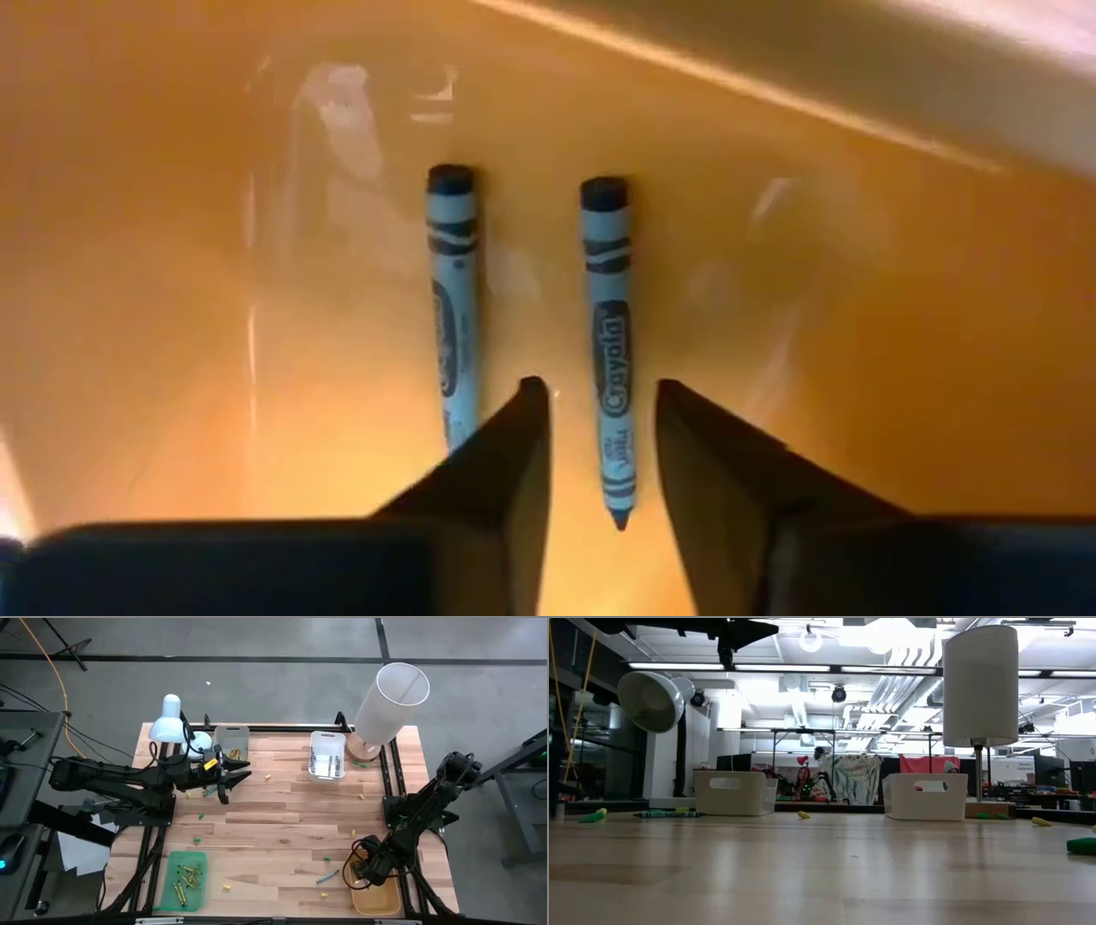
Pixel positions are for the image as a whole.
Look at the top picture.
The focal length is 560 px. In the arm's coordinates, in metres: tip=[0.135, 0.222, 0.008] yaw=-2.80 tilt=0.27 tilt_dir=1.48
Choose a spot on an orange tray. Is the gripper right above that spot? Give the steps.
Orange tray: at (204, 342)
Where the gripper would land: (613, 373)
Error right in the image ≈ -0.083 m
Error up in the image ≈ 0.007 m
Image right, in the arm's axes = (cos(yaw), sin(yaw)) = (cos(-2.80), sin(-2.80)) = (-0.942, -0.335)
Image up, in the arm's axes = (-sin(yaw), cos(yaw)) = (0.335, -0.942)
Move = error right × image right + error up × image up = -0.083 × (-0.942, -0.335) + 0.007 × (0.335, -0.942) = (0.081, 0.021) m
Goal = tip + move = (0.135, 0.222) + (0.081, 0.021) = (0.216, 0.243) m
Length of the move = √(0.081² + 0.021²) = 0.084 m
Lined up (within 0.02 m)? 0.084 ≥ 0.02, so no
